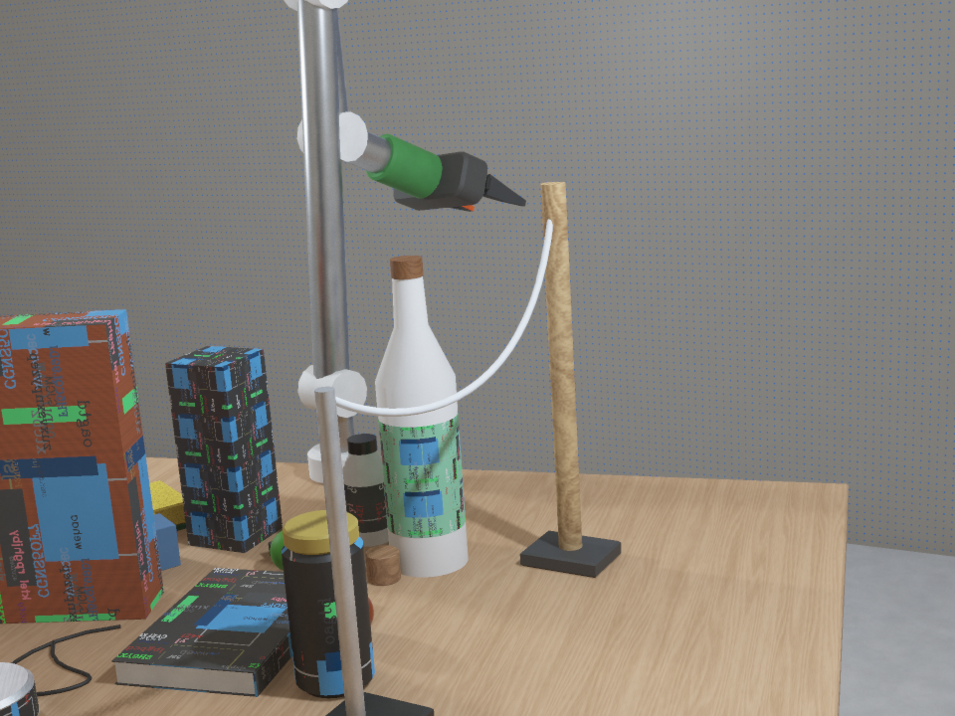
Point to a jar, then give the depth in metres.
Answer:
(319, 604), 0.998 metres

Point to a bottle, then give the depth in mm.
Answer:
(421, 438), 1203 mm

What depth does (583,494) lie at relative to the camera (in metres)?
1.42

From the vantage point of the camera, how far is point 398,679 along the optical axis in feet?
3.44

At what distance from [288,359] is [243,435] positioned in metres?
2.83

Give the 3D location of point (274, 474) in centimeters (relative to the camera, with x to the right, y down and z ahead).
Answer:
(-21.3, 12.2, 136.3)

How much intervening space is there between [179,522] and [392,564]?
0.969 ft

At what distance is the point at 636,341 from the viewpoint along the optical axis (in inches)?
139.74

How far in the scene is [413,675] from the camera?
1.05 meters

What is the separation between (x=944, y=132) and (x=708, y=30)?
0.62m

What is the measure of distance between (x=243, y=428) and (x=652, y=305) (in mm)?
2313

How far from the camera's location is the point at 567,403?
1.20m

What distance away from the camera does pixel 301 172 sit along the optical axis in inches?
153.92

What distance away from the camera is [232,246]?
4.10 m

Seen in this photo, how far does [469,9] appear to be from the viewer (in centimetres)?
352.7

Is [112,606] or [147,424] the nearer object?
[112,606]

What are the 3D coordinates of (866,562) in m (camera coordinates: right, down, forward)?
(0.987, 0.518, 3.298)

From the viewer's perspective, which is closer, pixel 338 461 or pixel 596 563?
pixel 338 461

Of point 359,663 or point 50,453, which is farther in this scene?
point 50,453
